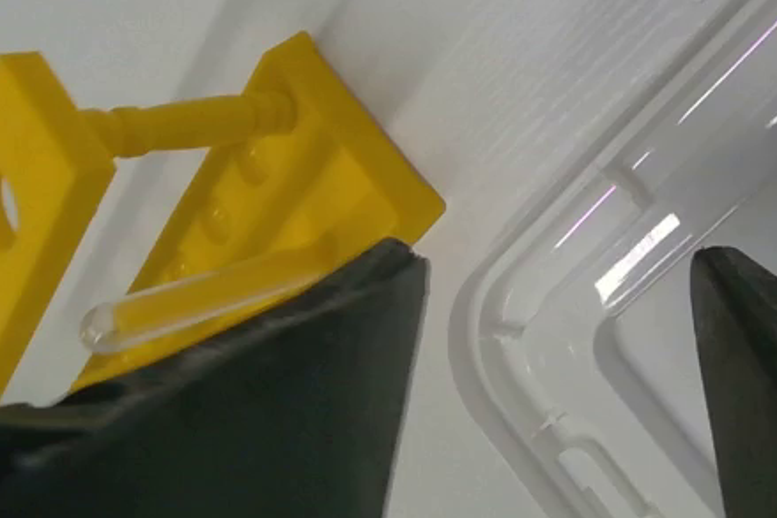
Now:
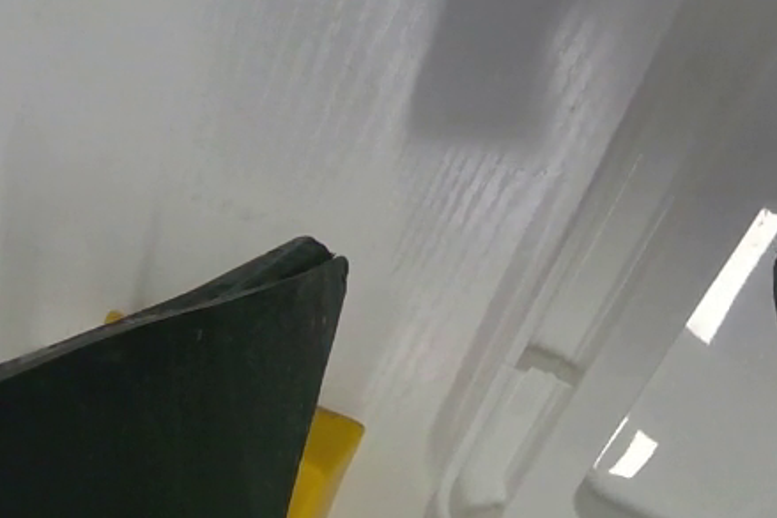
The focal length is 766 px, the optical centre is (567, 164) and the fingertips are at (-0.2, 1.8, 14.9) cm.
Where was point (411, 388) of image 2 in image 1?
[495, 182]
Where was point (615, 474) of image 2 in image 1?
[637, 322]
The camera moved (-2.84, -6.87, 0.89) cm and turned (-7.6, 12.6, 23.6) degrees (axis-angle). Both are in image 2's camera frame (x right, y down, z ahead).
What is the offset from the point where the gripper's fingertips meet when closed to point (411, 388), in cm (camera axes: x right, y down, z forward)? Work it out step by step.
Same point in image 1: (495, 182)
Lens distortion: small
Corrected for the turn = (495, 182) rotated by (7.6, -12.6, -23.6) degrees = (316, 145)
Shift in y = 145 - 388 = -243 px
Pixels from centre = 145 - 164 = -19 px
Depth = (focal length * move down - pixels from centre * move ahead) / shift = (766 * (-6.87) - (-19) * 0.89) / (-243) = (-5262.42 - (-16.91)) / (-243) = -5245.51 / (-243) = 21.6 cm
Right of the camera = (x - centre x) * depth / focal length = (411 - 567) * 21.6 / 766 = -4.4 cm
Down from the camera = (y - centre y) * depth / focal length = (388 - 164) * 21.6 / 766 = 6.3 cm
Offset = (right, down, depth) - fingertips = (-4.4, 6.3, 21.6) - (-0.2, 1.8, 14.9) = (-4.2, 4.5, 6.7) cm
Would closing now pinch that exact spot? no
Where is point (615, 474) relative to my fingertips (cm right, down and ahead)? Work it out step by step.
Same point in image 1: (637, 322)
Lens distortion: small
Corrected for the turn = (637, 322) rotated by (7.6, -12.6, -23.6) degrees = (509, 214)
Shift in y = 214 - 474 = -260 px
Pixels from centre = 214 - 164 = 50 px
Depth = (focal length * move down - pixels from centre * move ahead) / shift = (766 * (-6.87) - 50 * 0.89) / (-260) = (-5262.42 - 44.5) / (-260) = -5306.92 / (-260) = 20.4 cm
Right of the camera = (x - centre x) * depth / focal length = (615 - 567) * 20.4 / 766 = 1.3 cm
Down from the camera = (y - centre y) * depth / focal length = (474 - 164) * 20.4 / 766 = 8.3 cm
Offset = (right, down, depth) - fingertips = (1.3, 8.3, 20.4) - (-0.2, 1.8, 14.9) = (1.5, 6.5, 5.5) cm
Would closing now pinch that exact spot? no
